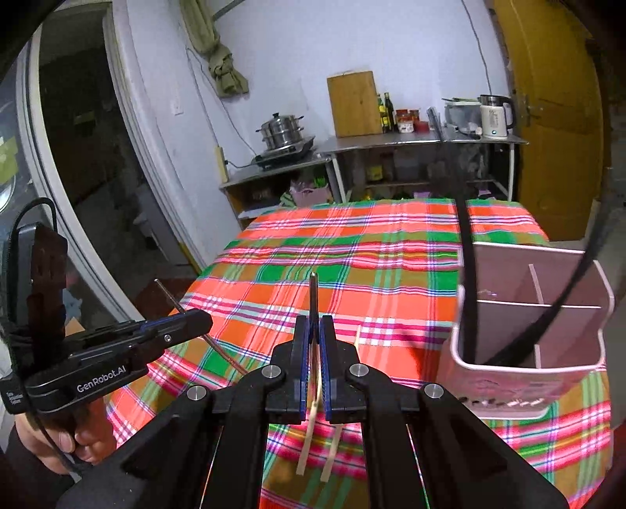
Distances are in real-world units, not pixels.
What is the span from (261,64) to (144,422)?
6.301 feet

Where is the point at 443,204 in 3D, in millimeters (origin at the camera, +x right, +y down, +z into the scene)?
(313, -138, 495)

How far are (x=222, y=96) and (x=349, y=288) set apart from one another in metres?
1.744

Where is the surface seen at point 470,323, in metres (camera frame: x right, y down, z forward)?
(0.113, 0.043, 0.139)

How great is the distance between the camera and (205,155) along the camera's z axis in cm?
125.8

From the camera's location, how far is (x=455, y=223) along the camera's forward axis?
16.87 inches

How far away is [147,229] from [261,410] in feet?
9.167

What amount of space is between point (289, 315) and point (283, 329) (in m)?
0.027

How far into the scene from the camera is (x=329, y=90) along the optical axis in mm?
1280

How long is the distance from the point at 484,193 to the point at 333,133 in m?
1.052

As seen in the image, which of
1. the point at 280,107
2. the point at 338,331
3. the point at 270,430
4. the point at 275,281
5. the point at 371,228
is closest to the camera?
the point at 270,430

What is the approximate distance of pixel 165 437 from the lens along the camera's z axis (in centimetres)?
4.4

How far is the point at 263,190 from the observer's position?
1.516 m

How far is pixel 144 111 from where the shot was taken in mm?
856

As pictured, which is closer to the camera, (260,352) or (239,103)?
(260,352)

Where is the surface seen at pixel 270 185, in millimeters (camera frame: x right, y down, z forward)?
(-257, -497, 1490)

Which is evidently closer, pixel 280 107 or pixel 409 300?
pixel 409 300

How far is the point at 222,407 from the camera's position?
0.063m

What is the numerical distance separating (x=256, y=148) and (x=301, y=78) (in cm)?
64.0

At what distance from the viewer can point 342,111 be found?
1334 mm

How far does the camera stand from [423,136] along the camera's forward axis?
107.5 cm

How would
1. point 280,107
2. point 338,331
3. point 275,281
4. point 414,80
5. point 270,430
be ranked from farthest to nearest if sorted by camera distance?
point 280,107 > point 414,80 > point 275,281 > point 338,331 > point 270,430

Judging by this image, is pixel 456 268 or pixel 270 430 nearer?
pixel 270 430
